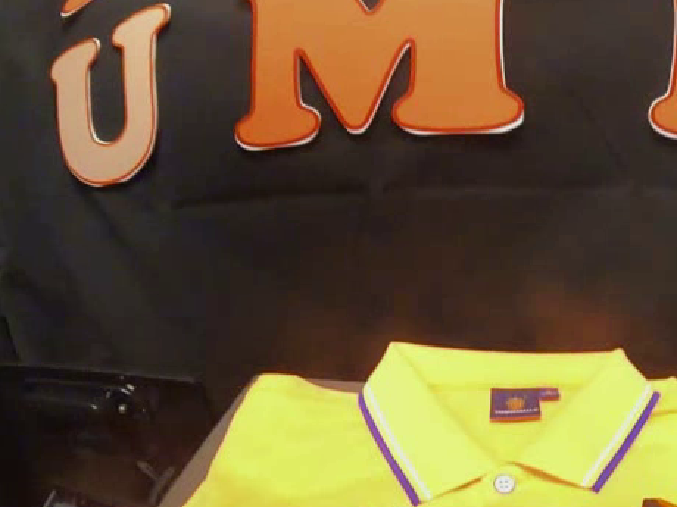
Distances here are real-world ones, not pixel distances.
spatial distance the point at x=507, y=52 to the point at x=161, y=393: 58 cm
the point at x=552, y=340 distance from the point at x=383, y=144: 41 cm
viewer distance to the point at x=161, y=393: 42 cm
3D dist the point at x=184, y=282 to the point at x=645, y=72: 79 cm
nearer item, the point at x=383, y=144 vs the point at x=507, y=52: the point at x=507, y=52
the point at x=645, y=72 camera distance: 49 cm
